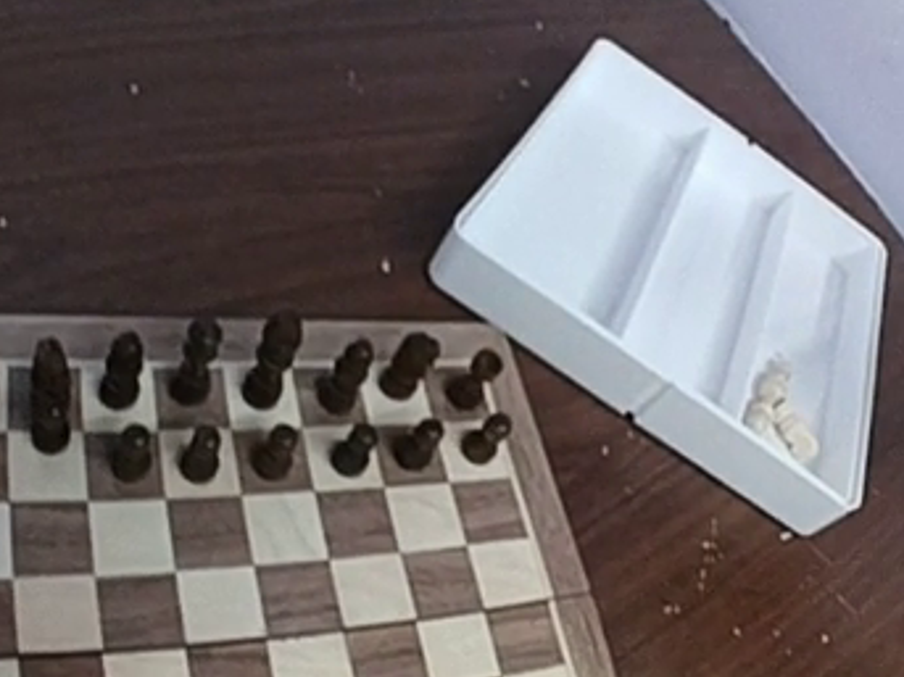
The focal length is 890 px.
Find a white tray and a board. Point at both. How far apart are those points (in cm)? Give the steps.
White tray: pixel (641, 246), depth ~ 56.3 cm
Board: pixel (85, 622), depth ~ 28.4 cm
Difference in the image plane ~ 29.3 cm
Depth difference = 56.3 - 28.4 = 27.9 cm
Total distance = sqrt(difference in the image plane**2 + depth difference**2) = sqrt(29.3**2 + 27.9**2) = 40.5 cm
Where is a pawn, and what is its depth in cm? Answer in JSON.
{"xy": [478, 443], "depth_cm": 38.8}
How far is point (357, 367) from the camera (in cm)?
35.9
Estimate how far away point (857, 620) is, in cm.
46.1
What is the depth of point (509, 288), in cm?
45.5
